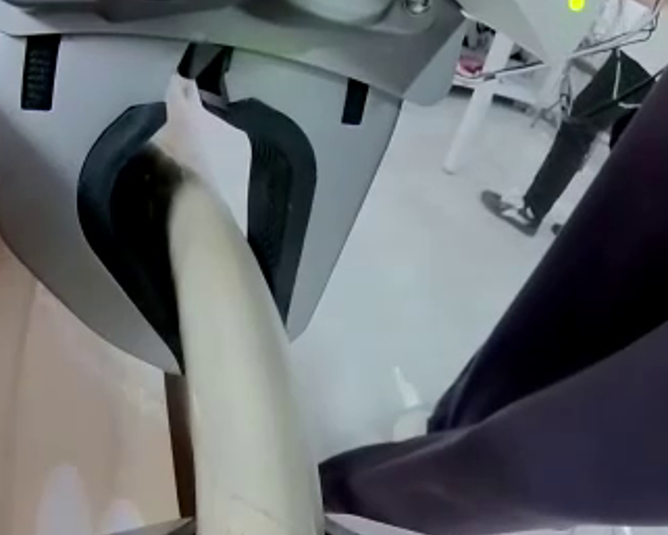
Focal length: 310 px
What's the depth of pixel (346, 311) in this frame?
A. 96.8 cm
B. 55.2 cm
A
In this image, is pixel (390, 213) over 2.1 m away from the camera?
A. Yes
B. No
B
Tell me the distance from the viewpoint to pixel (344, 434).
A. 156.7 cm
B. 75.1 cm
B
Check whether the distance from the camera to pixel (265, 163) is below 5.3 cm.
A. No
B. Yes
A
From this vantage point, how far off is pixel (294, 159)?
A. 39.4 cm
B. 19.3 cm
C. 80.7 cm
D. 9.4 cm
D
